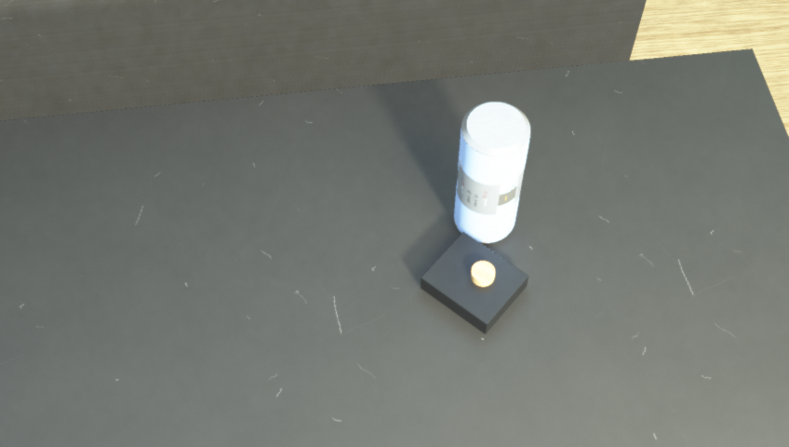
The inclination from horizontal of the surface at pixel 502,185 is 90°.
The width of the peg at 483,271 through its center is 1.9 centimeters.
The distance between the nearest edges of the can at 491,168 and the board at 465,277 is 0.4 centimeters.
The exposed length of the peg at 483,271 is 0.8 centimeters.
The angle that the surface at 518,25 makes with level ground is 90°.
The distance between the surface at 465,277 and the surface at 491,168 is 10.6 centimeters.
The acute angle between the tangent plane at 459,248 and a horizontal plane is 0°.
